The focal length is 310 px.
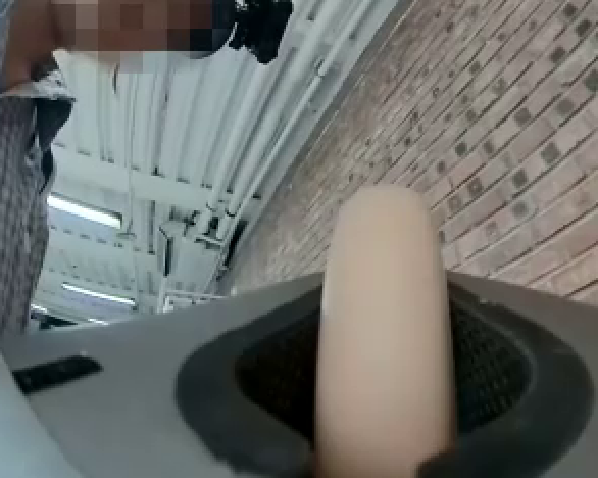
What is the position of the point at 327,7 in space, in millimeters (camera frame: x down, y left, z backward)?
(-987, -73, -1089)

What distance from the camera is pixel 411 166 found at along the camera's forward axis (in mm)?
890

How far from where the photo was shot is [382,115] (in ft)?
3.521

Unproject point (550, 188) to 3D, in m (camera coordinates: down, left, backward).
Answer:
(-0.062, -0.473, -0.466)

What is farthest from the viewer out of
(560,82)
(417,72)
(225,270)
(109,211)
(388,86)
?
(225,270)

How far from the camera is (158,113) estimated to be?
7.057 ft

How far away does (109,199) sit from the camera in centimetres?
307.0

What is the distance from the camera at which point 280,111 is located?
163.4cm

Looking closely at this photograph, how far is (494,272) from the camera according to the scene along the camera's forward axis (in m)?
0.595

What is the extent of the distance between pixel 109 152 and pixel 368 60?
7.790 feet

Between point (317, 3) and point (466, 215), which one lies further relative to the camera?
point (317, 3)

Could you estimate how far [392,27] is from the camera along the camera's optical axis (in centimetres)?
106.4

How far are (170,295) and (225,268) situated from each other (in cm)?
116.9

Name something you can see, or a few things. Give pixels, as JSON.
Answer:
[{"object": "handle", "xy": [386, 340]}]

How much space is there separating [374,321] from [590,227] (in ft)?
1.862

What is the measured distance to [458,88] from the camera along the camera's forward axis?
69.9 centimetres

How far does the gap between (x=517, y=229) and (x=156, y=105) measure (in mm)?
2319

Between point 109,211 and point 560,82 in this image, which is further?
point 109,211
